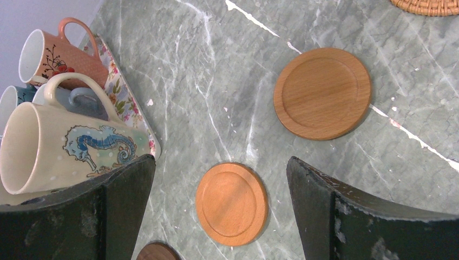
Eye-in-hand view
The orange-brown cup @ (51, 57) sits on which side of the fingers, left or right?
Pretty sure it's left.
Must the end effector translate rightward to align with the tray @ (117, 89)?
no
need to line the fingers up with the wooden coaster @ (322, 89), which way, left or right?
The wooden coaster @ (322, 89)? right.
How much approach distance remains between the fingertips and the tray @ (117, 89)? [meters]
Roughly 0.223m ahead of the tips.
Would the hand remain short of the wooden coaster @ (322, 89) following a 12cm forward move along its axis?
no
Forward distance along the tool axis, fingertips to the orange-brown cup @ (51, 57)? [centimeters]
About 20.5cm, forward only.
